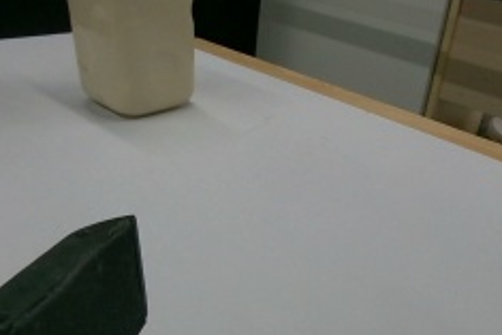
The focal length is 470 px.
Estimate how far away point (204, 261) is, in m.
0.248
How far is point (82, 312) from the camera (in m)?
0.070
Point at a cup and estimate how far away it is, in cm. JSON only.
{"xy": [129, 1], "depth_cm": 34.3}
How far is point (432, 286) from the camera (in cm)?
25.1
